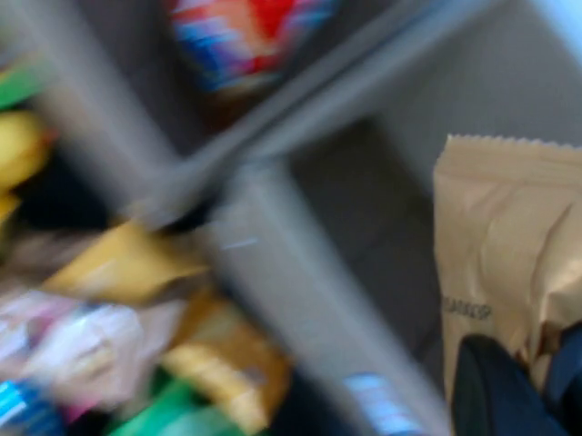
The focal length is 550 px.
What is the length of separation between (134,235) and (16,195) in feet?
0.29

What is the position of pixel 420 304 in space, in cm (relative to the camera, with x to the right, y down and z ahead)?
(10.4, 5.9, 43.6)

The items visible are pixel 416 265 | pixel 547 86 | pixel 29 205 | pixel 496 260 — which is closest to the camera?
pixel 496 260

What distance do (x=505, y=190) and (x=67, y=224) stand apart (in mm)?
325

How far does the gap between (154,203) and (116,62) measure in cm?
15.7

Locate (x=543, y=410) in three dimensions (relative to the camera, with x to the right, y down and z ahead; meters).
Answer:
(0.038, 0.027, 0.084)

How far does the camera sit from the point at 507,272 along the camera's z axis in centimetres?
11.4

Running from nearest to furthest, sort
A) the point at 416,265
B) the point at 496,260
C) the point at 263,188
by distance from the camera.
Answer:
1. the point at 496,260
2. the point at 263,188
3. the point at 416,265

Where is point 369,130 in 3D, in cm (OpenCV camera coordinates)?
(6.6, -8.2, 45.0)

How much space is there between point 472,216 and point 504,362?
35mm

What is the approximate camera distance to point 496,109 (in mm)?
338

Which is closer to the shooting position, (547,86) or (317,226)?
(547,86)

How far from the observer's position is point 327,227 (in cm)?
42.9

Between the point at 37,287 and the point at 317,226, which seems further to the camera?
the point at 317,226

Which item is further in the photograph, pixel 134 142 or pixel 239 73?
pixel 239 73

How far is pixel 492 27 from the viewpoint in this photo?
0.30 m

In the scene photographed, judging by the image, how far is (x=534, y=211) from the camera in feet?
0.38

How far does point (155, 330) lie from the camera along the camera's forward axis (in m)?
0.33

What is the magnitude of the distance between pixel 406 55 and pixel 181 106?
17.5cm

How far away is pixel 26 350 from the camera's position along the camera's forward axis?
1.037 ft

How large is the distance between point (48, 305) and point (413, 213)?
0.922 ft

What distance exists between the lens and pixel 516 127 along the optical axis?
33.7 cm

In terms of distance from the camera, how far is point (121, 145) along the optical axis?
266 millimetres
